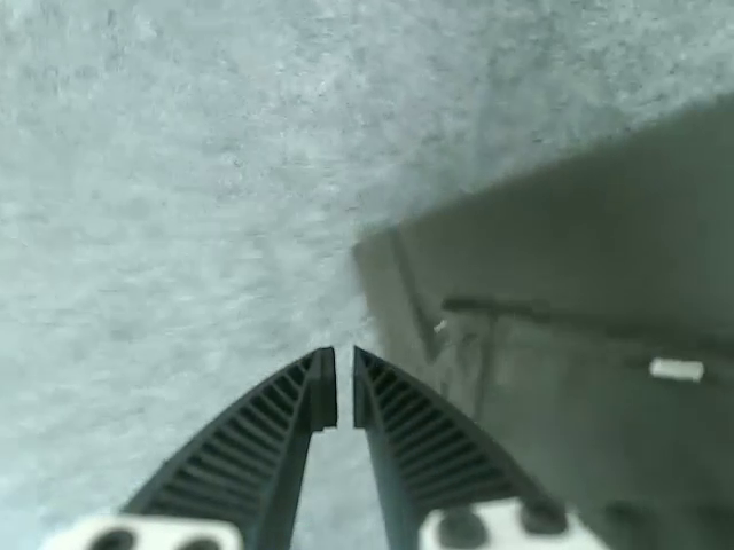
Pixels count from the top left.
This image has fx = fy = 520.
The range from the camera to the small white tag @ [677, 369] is 18.8 centimeters.
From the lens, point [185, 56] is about 23.5 centimeters away.
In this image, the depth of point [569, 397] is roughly 19.5 centimeters.
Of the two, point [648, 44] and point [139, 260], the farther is point [139, 260].
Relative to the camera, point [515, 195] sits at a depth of 20.2 centimeters.
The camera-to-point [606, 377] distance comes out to 19.3 centimeters.
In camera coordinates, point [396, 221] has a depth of 21.2 centimeters.
